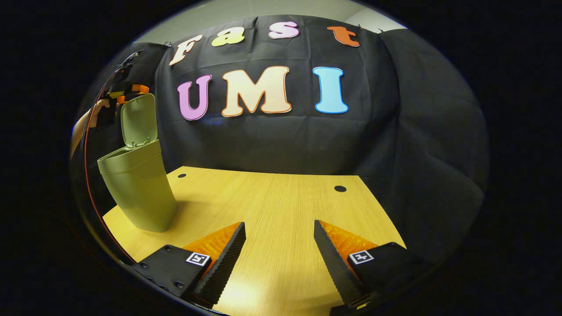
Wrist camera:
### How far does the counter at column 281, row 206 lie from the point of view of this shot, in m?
0.47 m

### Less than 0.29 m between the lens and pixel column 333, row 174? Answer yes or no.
no

